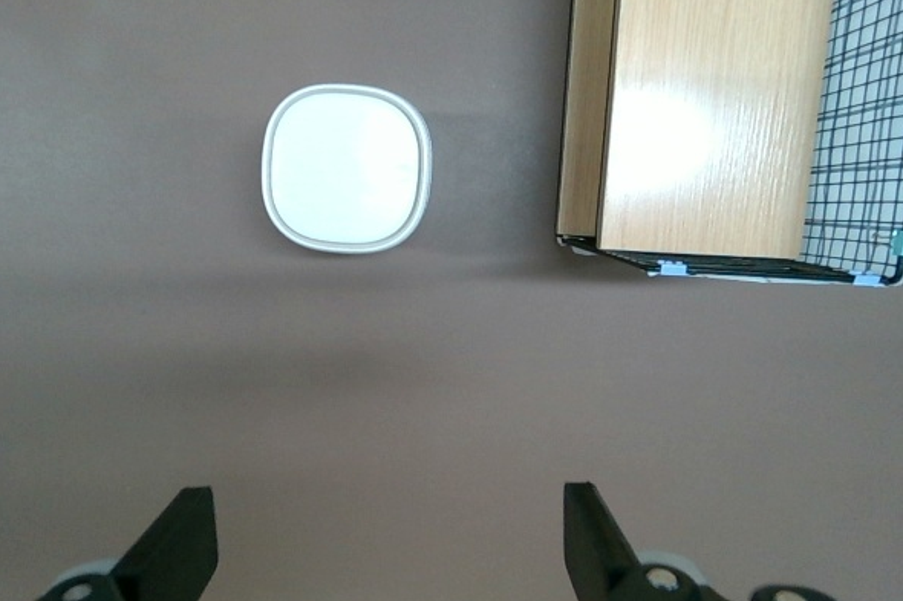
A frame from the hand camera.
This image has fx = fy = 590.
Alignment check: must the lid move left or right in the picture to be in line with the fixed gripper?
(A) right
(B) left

(A) right

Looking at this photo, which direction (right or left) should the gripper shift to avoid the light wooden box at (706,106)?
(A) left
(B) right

(A) left

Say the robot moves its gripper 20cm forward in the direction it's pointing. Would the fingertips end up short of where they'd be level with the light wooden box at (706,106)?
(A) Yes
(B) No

(A) Yes

